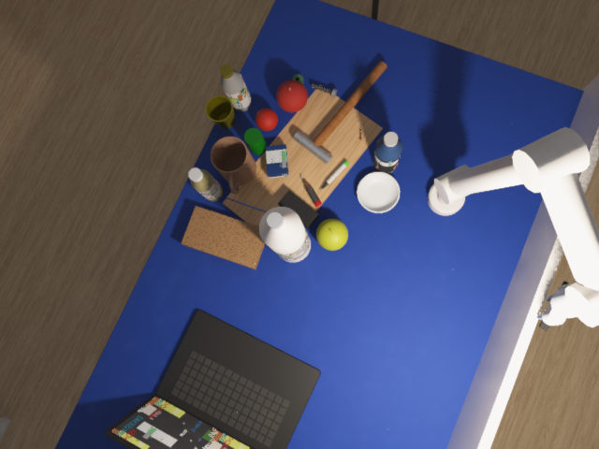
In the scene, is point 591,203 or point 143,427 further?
point 591,203

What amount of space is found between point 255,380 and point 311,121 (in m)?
0.658

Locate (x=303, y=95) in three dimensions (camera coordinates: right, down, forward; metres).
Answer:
(0.010, -0.321, 1.262)

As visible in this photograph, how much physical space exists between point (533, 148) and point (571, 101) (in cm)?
71.8

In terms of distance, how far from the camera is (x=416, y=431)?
114.5 cm

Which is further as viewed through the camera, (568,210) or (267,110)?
(267,110)

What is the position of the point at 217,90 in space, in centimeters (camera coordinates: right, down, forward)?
(-36.6, -60.0, 226.3)

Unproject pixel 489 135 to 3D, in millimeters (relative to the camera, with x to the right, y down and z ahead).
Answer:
(473, -222, 1257)

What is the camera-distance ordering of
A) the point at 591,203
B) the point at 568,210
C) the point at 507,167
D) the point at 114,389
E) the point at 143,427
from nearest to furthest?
1. the point at 568,210
2. the point at 507,167
3. the point at 143,427
4. the point at 114,389
5. the point at 591,203

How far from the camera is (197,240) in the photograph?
4.078ft

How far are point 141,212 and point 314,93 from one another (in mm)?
1164

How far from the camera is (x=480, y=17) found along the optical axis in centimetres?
220.5

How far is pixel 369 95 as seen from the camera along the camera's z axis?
130.8cm

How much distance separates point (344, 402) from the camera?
1171 mm

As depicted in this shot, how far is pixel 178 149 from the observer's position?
2.228 m

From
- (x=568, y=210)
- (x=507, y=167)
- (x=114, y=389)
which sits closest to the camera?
(x=568, y=210)

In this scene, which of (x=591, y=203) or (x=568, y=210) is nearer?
(x=568, y=210)

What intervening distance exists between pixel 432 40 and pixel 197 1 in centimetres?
143.8

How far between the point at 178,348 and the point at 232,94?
0.629m

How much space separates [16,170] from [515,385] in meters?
2.289

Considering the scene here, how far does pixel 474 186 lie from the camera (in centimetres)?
93.8

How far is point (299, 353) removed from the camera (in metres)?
1.202

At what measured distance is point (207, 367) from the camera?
120.6 cm
